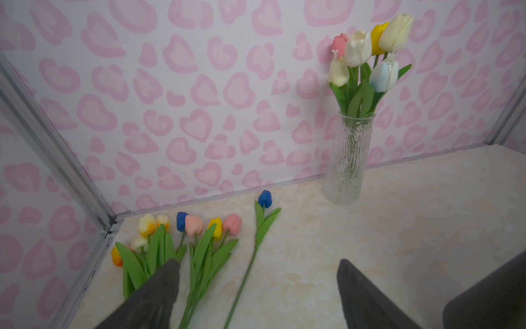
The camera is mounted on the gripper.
Compared with panning right, does panning the camera left carry more or less chance of the vase blocking the middle of the view?
a: more
b: less
Answer: b
To move the vase toward the middle of the image, do I slide it right or left?
a: left
b: right
Answer: a
